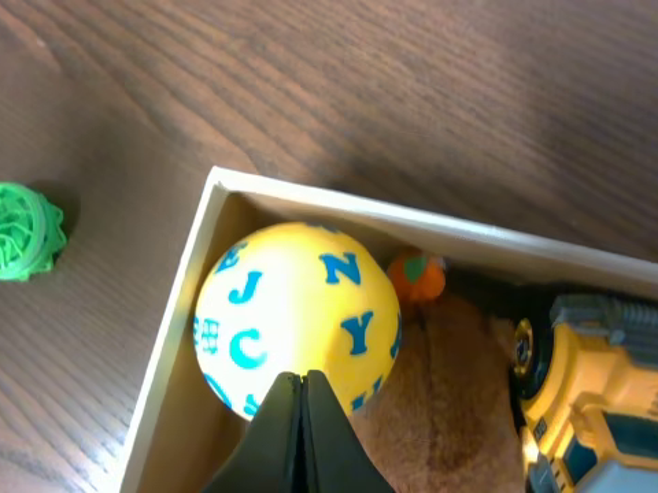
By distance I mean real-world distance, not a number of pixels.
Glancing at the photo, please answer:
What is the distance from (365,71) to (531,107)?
0.088 meters

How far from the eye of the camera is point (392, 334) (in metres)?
0.135

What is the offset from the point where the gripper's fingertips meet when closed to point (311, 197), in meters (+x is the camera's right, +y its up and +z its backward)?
(0.002, 0.049, -0.038)

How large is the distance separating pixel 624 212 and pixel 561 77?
0.249ft

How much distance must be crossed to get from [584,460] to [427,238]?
0.082 metres

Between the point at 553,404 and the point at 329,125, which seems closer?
the point at 553,404

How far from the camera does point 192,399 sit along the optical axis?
6.02 inches

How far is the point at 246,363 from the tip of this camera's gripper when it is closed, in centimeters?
2.6

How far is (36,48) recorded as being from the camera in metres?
0.259

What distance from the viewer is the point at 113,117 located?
24.9cm

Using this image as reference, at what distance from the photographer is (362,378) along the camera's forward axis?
124 millimetres

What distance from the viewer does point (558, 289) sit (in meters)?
0.169

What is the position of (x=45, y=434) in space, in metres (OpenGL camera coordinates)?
(-0.151, -0.100, -0.224)

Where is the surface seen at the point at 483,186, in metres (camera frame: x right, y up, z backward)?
(0.078, 0.030, -0.231)

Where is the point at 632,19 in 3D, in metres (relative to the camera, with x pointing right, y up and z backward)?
(0.156, 0.117, -0.239)

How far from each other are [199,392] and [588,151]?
216mm

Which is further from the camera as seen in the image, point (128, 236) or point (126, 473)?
point (128, 236)

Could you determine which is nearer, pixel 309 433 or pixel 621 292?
pixel 309 433

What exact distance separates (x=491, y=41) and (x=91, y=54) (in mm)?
230

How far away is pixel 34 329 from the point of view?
0.764 ft

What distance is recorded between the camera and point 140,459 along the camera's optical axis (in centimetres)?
12.7

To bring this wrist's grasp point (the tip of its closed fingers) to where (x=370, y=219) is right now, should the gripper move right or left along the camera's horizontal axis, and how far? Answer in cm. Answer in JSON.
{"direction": "right", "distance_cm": 2.0}

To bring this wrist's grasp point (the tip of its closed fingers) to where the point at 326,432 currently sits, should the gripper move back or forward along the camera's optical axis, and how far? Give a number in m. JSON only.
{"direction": "back", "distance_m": 0.026}

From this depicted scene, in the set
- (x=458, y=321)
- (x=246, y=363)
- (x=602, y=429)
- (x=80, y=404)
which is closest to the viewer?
(x=246, y=363)

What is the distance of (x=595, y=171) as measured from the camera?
0.753ft

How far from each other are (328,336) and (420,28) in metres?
0.199

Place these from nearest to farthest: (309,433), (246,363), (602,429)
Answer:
(309,433) < (246,363) < (602,429)
